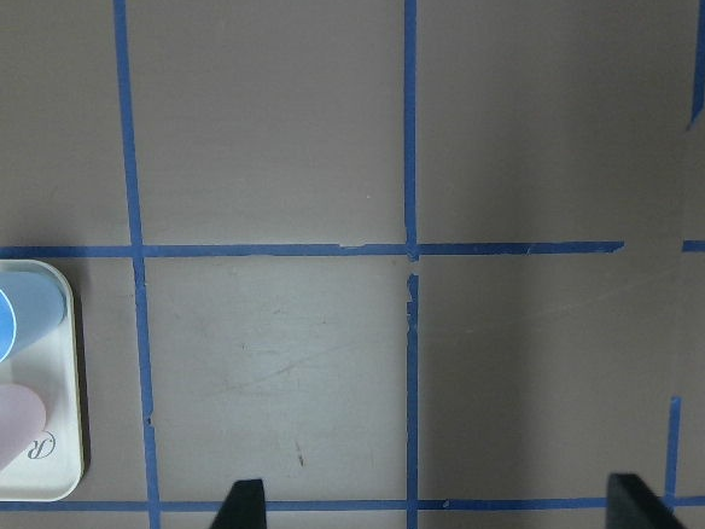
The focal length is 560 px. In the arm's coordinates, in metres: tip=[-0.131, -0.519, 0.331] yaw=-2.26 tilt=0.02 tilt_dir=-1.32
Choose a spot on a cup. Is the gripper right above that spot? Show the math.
Cup: at (30, 296)
Where the gripper would land: (402, 313)
Offset right in the picture: about -0.298 m
Offset up in the picture: about 0.029 m
Picture right, in the arm's axes = (cos(yaw), sin(yaw)) = (cos(-2.26), sin(-2.26)) = (-0.636, -0.772)
Picture up, in the arm's axes = (-sin(yaw), cos(yaw)) = (0.772, -0.636)
Move = offset right * picture right + offset up * picture up = -0.298 * (-0.636, -0.772) + 0.029 * (0.772, -0.636) = (0.212, 0.212) m
New position = tip + move = (-0.131, -0.519) + (0.212, 0.212) = (0.081, -0.307) m
Distance to move = sqrt(0.212^2 + 0.212^2) = 0.300 m
Lined up (within 0.02 m)? 0.300 >= 0.02, so no
